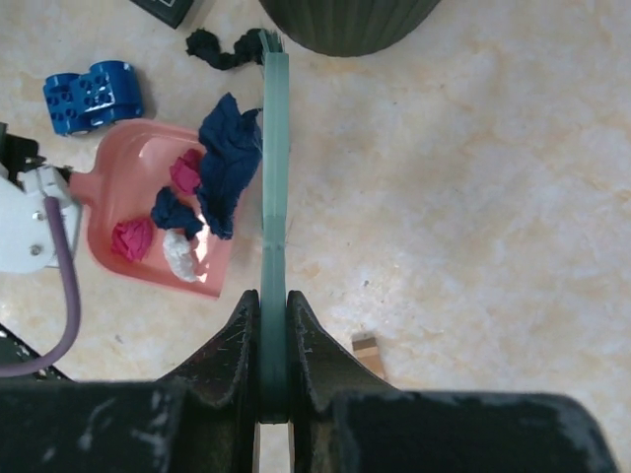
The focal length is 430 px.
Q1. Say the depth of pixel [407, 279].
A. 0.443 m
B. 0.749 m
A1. A

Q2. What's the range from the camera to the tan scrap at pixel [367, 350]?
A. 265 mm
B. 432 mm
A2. B

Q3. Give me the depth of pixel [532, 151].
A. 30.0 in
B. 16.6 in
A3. B

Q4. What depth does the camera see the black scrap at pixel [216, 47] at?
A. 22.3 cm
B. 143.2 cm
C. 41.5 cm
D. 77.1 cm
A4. C

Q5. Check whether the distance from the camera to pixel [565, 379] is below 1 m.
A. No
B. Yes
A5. B

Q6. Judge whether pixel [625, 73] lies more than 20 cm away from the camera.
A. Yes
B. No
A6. A

